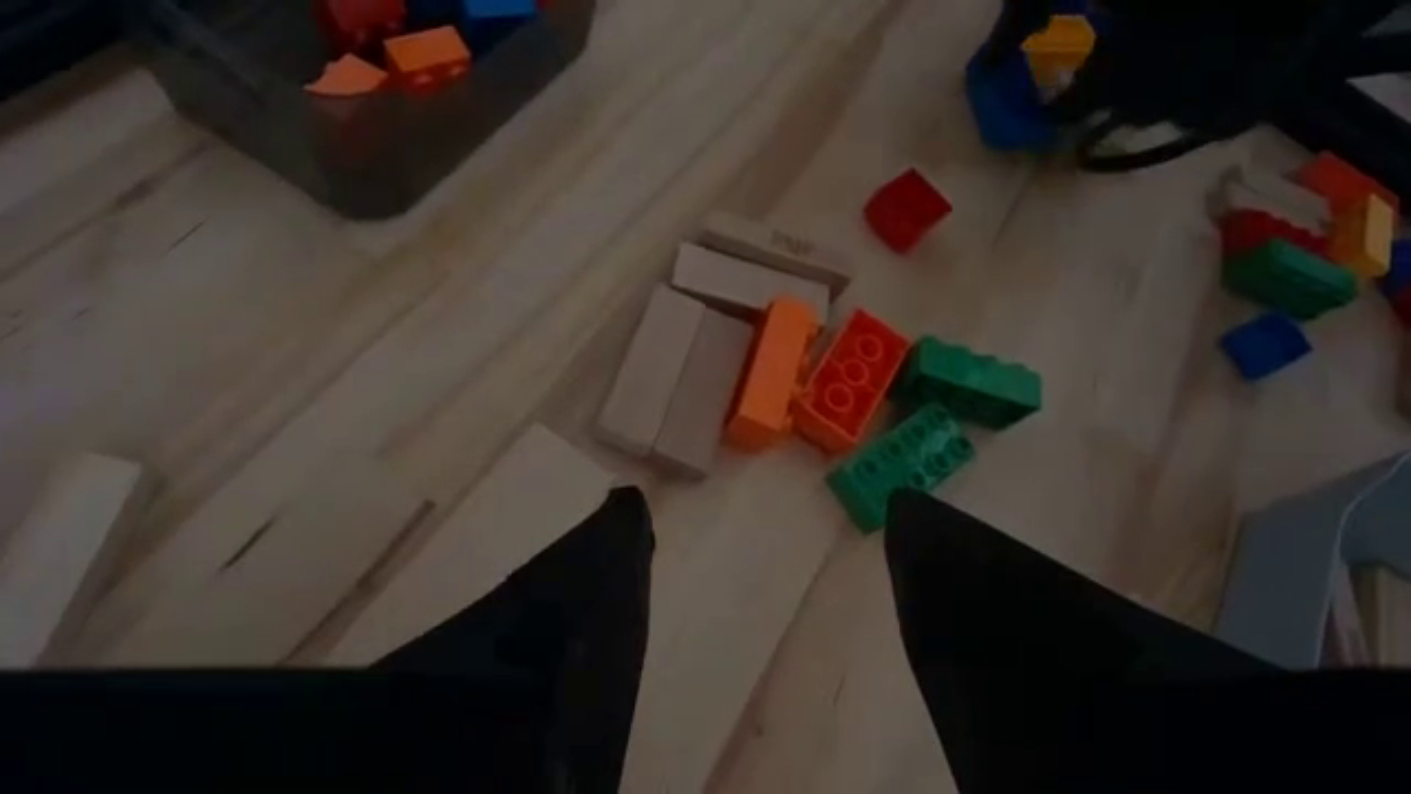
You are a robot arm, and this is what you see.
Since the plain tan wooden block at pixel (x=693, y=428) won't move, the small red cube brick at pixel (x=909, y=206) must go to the left in the image to meet it.
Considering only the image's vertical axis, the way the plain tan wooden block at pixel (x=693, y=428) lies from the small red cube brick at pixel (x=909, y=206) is down.
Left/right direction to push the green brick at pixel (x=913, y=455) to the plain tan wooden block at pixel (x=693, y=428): left.
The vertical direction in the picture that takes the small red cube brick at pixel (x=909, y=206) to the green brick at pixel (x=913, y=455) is down.
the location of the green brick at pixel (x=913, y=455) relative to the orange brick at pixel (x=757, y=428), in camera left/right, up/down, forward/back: 71 mm right, 13 mm down and 23 mm forward
